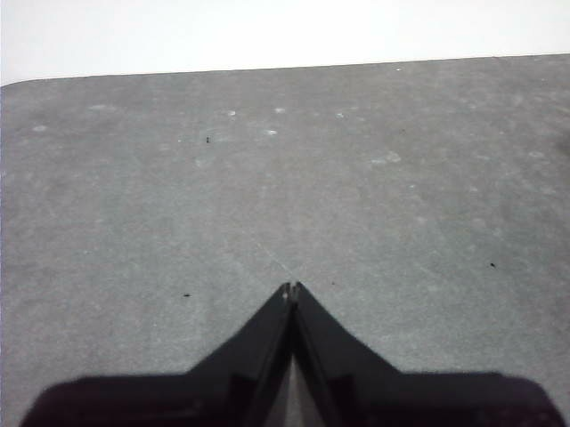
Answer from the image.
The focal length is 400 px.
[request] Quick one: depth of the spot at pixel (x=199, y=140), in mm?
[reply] 471mm
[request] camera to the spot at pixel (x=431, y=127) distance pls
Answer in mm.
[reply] 494mm
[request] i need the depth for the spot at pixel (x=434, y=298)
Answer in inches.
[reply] 10.6in
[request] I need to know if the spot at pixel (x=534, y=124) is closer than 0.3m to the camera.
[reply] no
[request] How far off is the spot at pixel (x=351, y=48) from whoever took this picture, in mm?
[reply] 700mm
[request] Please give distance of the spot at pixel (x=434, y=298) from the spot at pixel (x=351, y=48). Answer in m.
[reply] 0.550m
